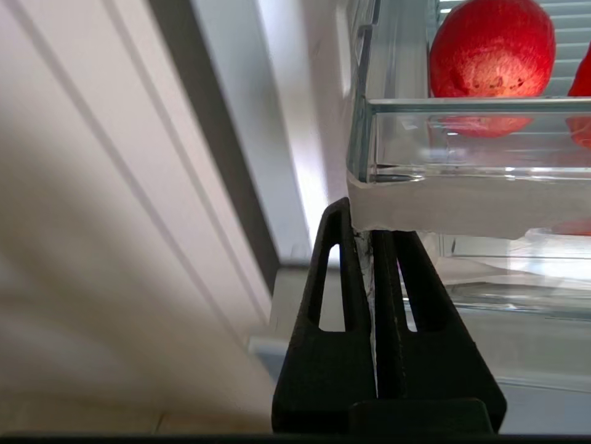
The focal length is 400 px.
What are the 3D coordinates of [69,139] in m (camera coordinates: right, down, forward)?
(-0.149, -0.054, 0.275)

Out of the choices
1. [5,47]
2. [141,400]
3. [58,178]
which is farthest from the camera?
[141,400]

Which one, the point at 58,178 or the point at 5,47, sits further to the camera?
the point at 58,178

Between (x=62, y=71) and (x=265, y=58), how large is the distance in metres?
0.117

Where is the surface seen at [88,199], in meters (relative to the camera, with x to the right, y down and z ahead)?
(-0.162, -0.018, 0.326)

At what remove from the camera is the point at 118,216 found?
1.110ft

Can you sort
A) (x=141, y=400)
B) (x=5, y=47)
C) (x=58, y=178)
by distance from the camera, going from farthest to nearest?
(x=141, y=400), (x=58, y=178), (x=5, y=47)

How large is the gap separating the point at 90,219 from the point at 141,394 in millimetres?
587

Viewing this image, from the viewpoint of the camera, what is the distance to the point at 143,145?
270 mm

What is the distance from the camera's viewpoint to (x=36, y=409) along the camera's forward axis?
1009 mm

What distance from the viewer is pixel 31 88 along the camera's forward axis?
0.243 m

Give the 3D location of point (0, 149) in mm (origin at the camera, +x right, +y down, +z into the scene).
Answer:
(-205, -51, 294)

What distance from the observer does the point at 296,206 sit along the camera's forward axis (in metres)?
0.280

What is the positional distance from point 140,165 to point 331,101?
0.146m

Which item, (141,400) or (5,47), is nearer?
(5,47)

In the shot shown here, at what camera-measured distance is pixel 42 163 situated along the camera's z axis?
11.81 inches

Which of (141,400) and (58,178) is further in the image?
(141,400)

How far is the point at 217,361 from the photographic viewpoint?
582 millimetres

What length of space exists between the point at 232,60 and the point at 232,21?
0.065 ft

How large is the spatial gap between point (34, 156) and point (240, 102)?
17.0 cm

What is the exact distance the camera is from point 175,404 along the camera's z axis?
82.2 cm

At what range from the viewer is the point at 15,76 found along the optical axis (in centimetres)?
23.7

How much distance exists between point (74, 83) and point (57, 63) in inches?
0.51
